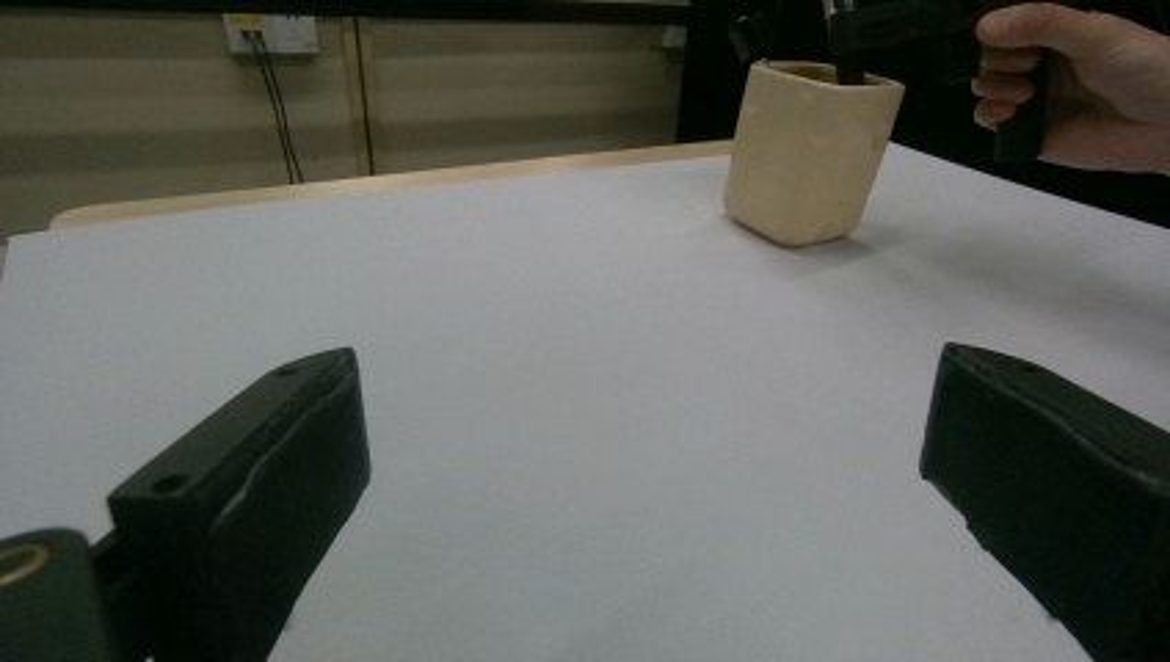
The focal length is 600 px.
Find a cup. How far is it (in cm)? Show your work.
Position in the image: (815, 128)
Edge pixels: (736, 139), (876, 172)
Size in the image = sqrt((876 - 736)**2 + (172 - 139)**2) = 144 px
Physical size ~ 9.5 cm
Depth = focal length * physical size / size in the image = 600 * 9.5 / 144 = 39.6 cm
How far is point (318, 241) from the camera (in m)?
0.367
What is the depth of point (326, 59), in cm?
132.4
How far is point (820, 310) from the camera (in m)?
0.347
